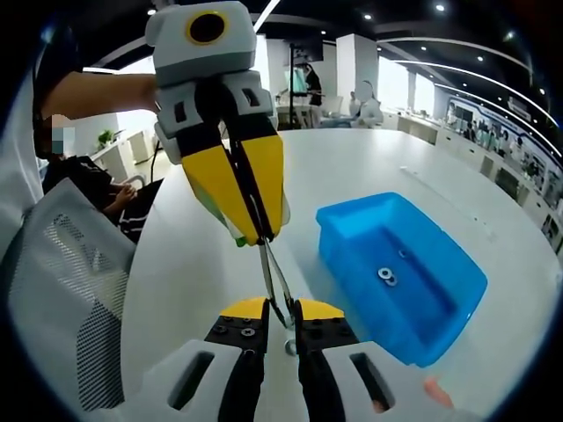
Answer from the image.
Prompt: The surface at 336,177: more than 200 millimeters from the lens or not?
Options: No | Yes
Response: Yes

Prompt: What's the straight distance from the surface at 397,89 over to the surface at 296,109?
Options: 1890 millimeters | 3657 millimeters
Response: 3657 millimeters

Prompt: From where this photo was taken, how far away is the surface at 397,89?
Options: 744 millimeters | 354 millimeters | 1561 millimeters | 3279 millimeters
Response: 3279 millimeters

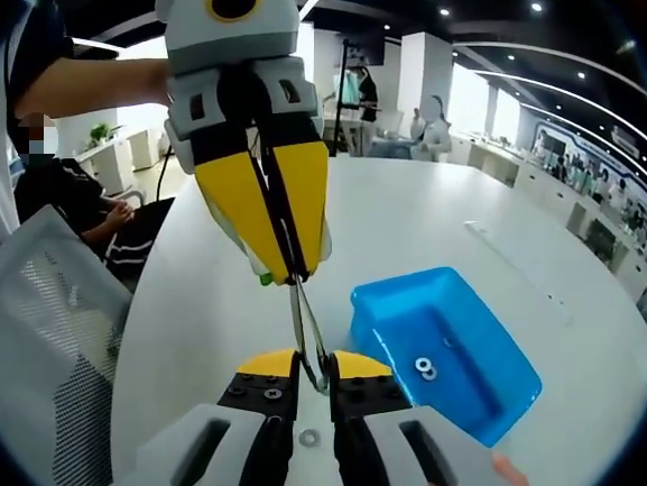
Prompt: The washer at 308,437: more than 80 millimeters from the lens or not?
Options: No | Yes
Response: Yes

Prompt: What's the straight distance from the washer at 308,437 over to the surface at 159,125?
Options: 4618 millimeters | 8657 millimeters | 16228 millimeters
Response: 4618 millimeters

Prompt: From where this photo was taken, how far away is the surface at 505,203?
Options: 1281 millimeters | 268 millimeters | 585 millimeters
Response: 585 millimeters

